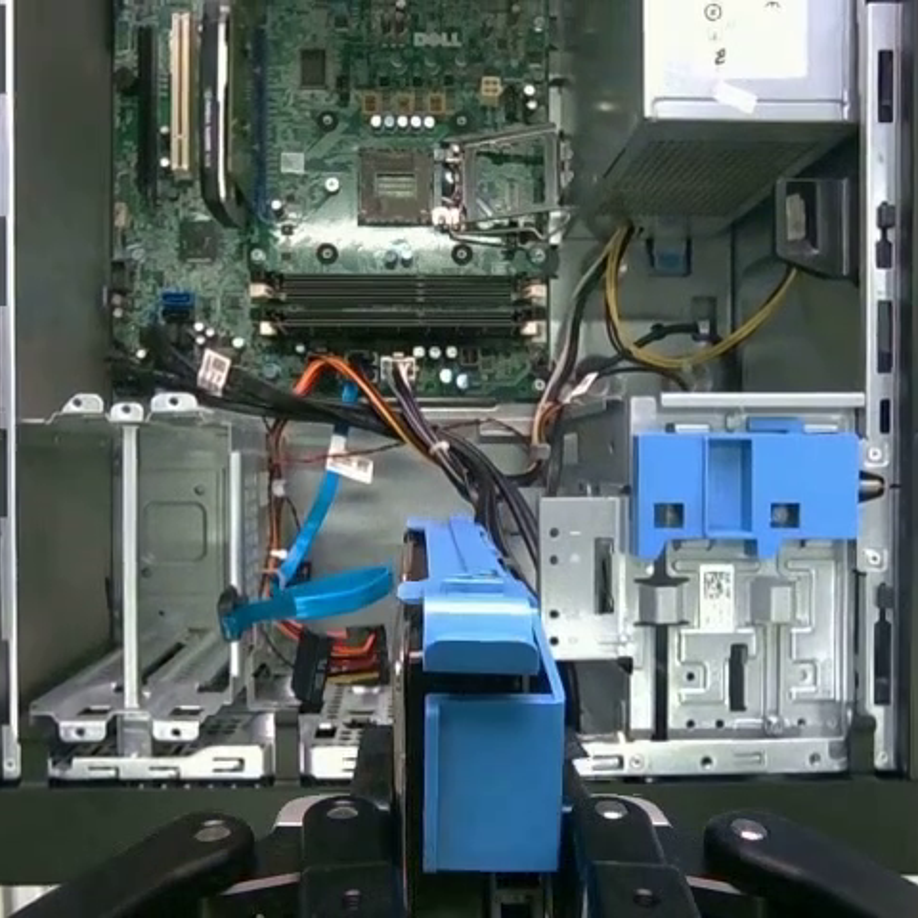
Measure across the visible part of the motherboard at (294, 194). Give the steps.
Actual span ≈ 24.4 cm
Endpoints: (116, 190), (560, 201)
Span in pixels = √((560 - 116)² + (201 - 190)²) = 444 px
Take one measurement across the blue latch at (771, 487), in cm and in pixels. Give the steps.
Actual span ≈ 8.3 cm
Endpoints: (633, 489), (858, 486)
Span in pixels = √((858 - 633)² + (489 - 486)²) = 225 px
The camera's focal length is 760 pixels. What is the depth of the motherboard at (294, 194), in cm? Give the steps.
Distance = focal length · actual span / span in pixels = 760 · 24.4 / 444 = 41.8 cm
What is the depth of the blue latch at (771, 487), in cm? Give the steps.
Distance = focal length · actual span / span in pixels = 760 · 8.3 / 225 = 28.0 cm
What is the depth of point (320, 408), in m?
0.360
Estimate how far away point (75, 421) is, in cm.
29.8
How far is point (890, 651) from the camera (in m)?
0.277
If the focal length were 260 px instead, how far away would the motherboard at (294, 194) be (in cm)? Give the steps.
Distance = focal length · actual span / span in pixels = 260 · 24.4 / 444 = 14.3 cm
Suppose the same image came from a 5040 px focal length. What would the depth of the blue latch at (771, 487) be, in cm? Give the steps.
Distance = focal length · actual span / span in pixels = 5040 · 8.3 / 225 = 185.9 cm
